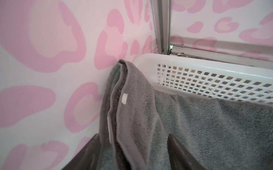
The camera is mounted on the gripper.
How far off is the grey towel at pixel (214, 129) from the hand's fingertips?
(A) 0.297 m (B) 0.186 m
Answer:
(B)
